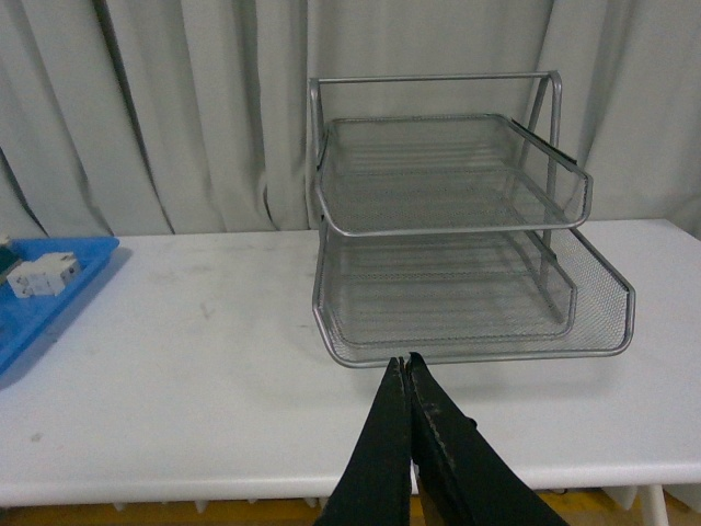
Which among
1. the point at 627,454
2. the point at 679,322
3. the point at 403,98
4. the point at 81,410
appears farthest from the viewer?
the point at 403,98

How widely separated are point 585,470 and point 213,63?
62.1 cm

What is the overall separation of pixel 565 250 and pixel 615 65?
33.7cm

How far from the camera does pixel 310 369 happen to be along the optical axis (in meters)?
0.476

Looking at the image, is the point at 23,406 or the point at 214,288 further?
the point at 214,288

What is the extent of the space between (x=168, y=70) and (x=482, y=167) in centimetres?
47.5

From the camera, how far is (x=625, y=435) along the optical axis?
0.394 metres

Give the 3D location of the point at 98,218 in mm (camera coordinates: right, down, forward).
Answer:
(-427, -84, 732)

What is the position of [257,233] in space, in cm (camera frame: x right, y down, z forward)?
(-16.0, -5.9, 75.0)

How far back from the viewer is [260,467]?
37.6 cm

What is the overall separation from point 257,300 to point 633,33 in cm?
60.4

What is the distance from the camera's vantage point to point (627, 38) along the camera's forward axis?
0.570 meters

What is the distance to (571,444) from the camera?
38.8 cm

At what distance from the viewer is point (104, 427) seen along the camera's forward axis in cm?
41.7

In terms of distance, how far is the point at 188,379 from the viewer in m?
0.469

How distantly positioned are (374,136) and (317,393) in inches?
15.77

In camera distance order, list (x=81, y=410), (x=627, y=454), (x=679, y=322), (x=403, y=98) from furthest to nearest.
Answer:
(x=403, y=98)
(x=679, y=322)
(x=81, y=410)
(x=627, y=454)

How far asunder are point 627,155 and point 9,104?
2.969 ft

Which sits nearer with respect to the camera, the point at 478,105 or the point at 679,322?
the point at 679,322

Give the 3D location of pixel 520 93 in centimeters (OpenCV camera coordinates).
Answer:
(24.6, -25.3, 62.8)

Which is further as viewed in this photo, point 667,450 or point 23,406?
point 23,406

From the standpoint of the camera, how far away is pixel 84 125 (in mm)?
621

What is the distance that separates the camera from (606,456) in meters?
0.377
